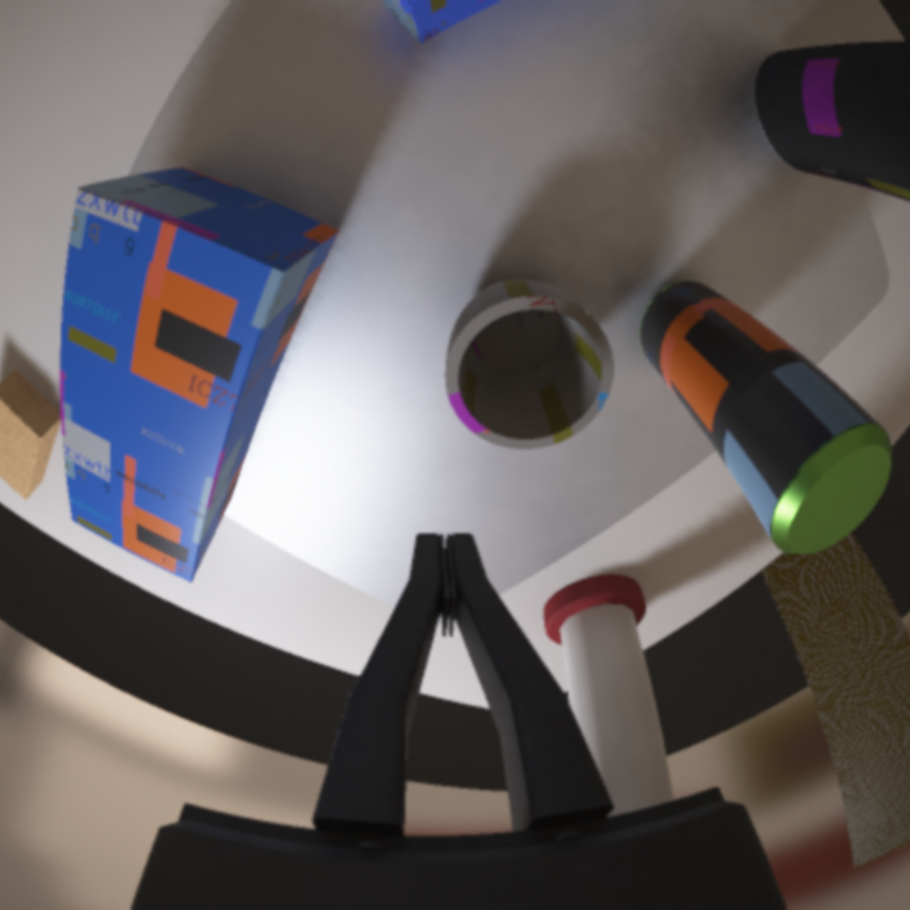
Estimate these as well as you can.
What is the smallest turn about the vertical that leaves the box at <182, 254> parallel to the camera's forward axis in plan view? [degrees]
32°
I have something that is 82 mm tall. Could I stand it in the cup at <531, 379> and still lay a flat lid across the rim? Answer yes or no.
no
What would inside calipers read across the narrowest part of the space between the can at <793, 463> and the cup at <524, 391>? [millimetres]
31 mm
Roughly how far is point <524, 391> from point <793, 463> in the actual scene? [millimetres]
131 mm
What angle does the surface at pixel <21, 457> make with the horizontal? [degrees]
0°
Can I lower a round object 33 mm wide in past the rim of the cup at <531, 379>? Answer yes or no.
yes
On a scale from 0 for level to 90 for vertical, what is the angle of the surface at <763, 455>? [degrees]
90°
